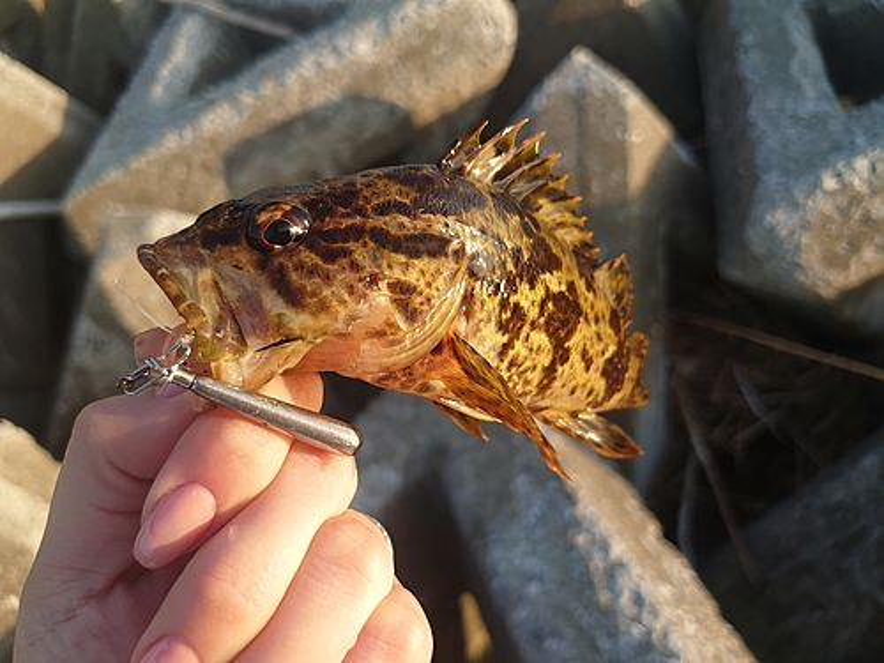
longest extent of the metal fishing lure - 5.0 cm
